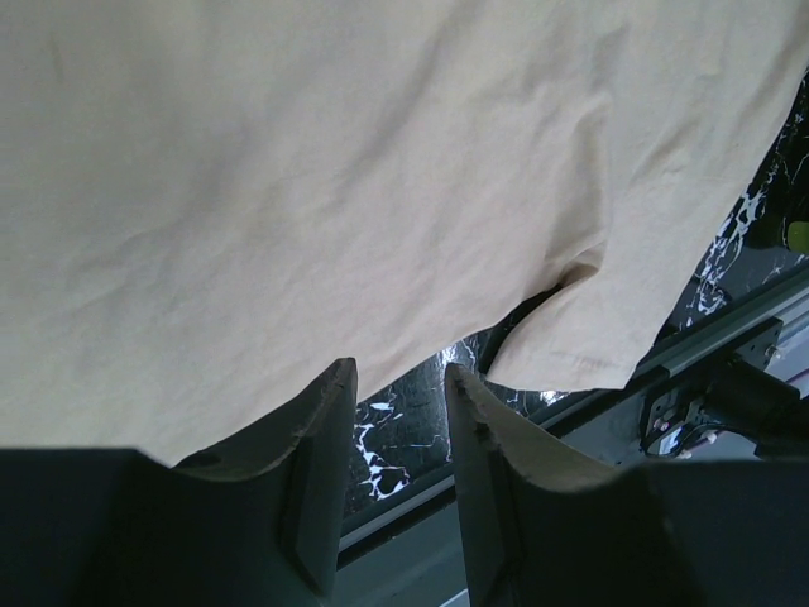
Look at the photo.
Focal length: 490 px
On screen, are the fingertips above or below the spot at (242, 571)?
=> Above.
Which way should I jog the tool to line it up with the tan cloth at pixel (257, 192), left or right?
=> Left.
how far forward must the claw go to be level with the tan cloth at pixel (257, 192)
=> 0.080 m.
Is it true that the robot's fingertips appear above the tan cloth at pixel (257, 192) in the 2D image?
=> No.
